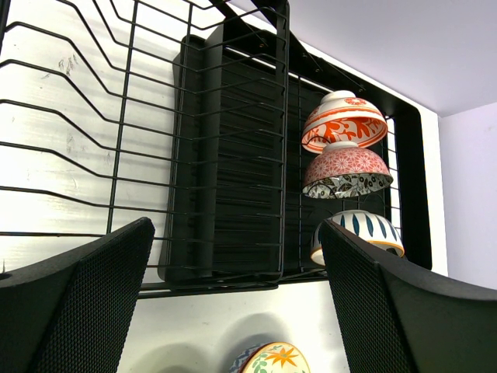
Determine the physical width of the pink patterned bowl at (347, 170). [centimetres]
9.7cm.
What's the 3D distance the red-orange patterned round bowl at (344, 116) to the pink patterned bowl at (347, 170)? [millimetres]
68mm.
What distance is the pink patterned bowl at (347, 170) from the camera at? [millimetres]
354mm.
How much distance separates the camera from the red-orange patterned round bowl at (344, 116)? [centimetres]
36.9cm.
